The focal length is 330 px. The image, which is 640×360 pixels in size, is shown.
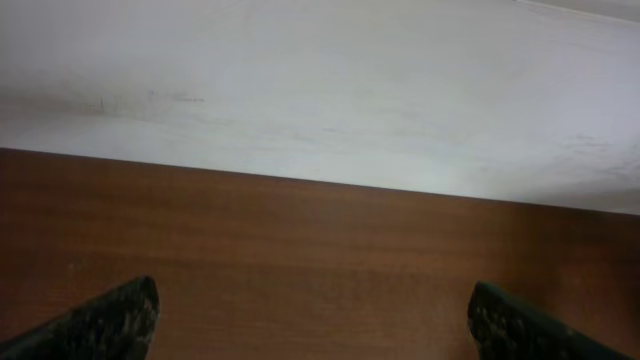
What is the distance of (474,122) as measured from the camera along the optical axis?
42.0cm

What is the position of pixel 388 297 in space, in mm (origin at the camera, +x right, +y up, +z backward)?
(104, -179, -500)

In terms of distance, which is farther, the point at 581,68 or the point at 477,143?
the point at 477,143

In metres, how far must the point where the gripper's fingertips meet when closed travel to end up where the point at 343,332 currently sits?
0.414

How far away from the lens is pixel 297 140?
467mm

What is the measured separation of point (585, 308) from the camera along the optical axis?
0.553 meters

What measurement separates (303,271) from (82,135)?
0.381 metres

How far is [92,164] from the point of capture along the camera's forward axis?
1.688ft

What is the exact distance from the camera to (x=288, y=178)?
56.7cm

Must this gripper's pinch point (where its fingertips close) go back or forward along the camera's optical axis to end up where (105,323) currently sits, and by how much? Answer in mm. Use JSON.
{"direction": "back", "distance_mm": 24}

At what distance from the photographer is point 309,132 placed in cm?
44.9

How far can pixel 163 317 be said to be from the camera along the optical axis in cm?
43.3

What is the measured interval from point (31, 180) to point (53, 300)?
0.629 feet

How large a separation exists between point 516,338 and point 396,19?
286 mm

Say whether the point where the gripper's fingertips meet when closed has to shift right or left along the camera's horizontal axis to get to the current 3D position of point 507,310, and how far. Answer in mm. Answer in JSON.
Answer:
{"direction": "right", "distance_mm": 47}

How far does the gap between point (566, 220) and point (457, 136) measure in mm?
376

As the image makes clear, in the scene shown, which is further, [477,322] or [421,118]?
[421,118]

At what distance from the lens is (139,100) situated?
399 millimetres

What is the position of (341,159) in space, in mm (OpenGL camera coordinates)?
(32, 34, -511)

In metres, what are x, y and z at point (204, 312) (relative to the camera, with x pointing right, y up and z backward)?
(-0.160, -0.181, -0.445)

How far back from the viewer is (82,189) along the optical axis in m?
0.493

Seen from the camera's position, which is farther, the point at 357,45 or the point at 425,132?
the point at 425,132

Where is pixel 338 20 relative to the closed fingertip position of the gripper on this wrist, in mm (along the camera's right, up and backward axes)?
(17, 181, -201)

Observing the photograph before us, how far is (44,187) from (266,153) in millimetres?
338

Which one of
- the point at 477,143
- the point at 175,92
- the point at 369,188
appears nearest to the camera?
the point at 175,92

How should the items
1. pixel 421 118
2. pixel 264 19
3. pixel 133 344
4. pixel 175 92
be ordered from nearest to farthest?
pixel 133 344
pixel 264 19
pixel 175 92
pixel 421 118

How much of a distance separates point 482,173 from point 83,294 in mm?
618
